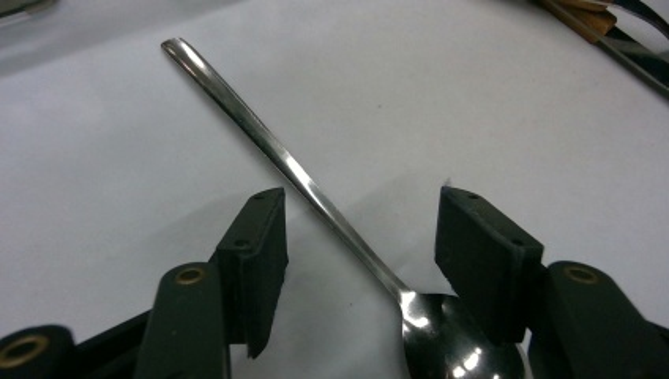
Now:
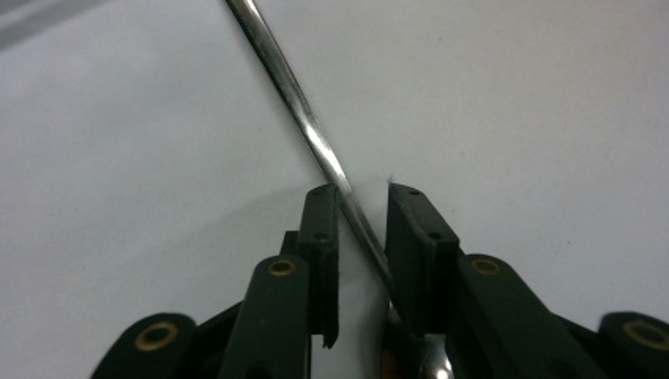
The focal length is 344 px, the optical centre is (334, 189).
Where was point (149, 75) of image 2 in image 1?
[92, 127]
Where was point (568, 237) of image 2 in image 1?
hidden
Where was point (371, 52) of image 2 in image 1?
[312, 116]
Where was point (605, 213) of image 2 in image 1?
hidden
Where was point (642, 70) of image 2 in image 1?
[565, 144]
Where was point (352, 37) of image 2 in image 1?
[296, 101]
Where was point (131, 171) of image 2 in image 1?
[58, 221]
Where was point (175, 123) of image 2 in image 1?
[112, 175]
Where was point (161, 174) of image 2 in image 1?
[89, 225]
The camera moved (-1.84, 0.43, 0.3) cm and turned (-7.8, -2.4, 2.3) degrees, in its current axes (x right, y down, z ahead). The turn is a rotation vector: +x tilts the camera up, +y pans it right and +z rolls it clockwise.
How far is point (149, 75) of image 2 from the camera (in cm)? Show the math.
In image 1: (92, 127)
Lens distortion: small
Without the rotation = (92, 127) rotated by (7.8, 2.4, -2.3) degrees = (102, 89)
Parallax in x = 102 - 149 = -47 px
Pixels from centre = 102 - 334 = -232 px
Depth = (focal length × move right - pixels from centre × move ahead) / parallax = (344 × (-1.84) - (-232) × 0.3) / (-47) = (-632.96 - (-69.6)) / (-47) = -563.36 / (-47) = 12.0 cm
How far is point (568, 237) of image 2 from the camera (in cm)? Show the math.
In image 1: hidden, so can't triangulate
Estimated depth ≈ 11.8 cm
